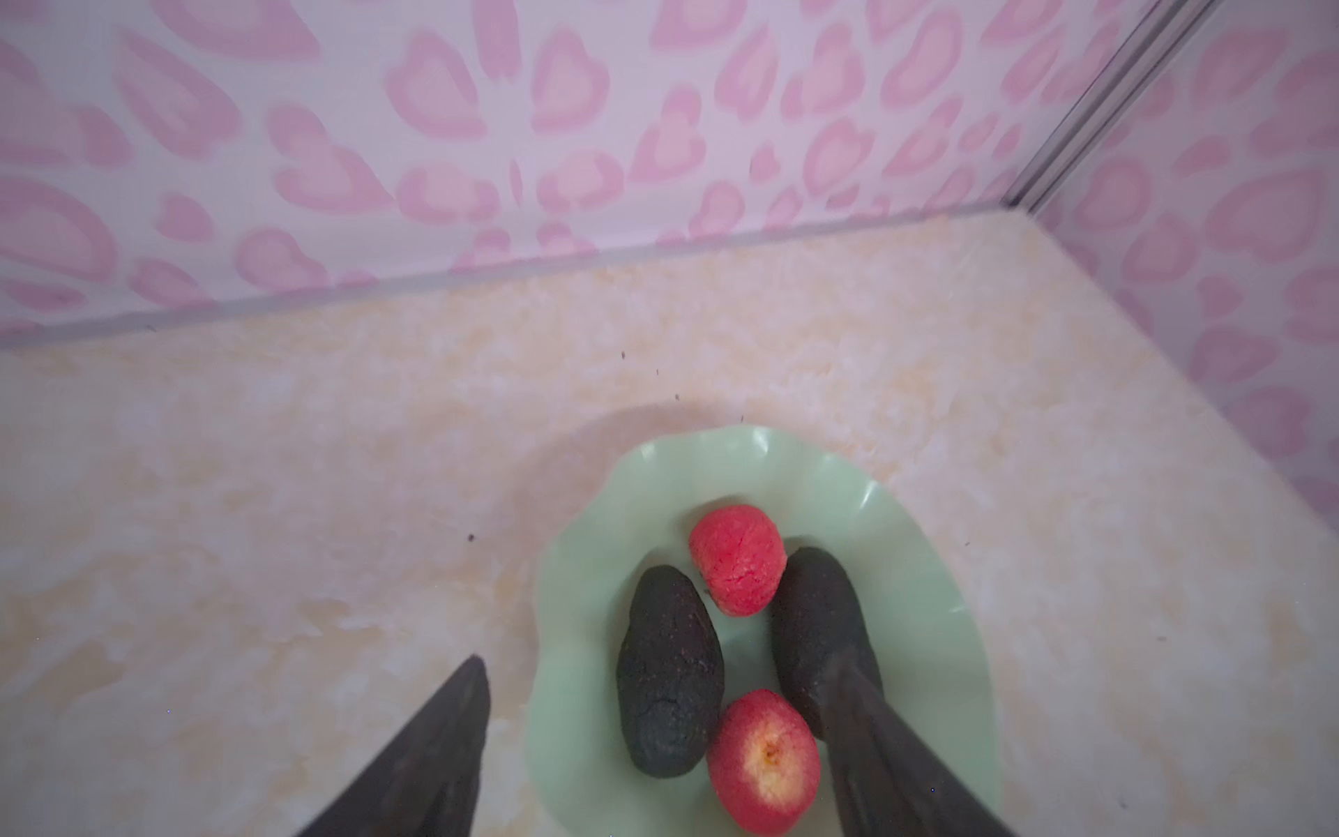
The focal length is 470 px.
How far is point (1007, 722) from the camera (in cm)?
27.9
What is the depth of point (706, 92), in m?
0.369
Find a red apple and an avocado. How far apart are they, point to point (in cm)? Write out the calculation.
Red apple: at (764, 768), depth ≈ 21.1 cm
Avocado: at (671, 664), depth ≈ 22.5 cm
Gap in the image plane ≈ 5.5 cm
Depth gap = 22.5 - 21.1 = 1.4 cm
Straight-line distance = √(gap in the image plane² + depth gap²) = √(5.5² + 1.4²) = 5.7 cm
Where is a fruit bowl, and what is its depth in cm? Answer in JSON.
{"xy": [685, 475], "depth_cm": 27.9}
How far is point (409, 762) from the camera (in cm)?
6.8
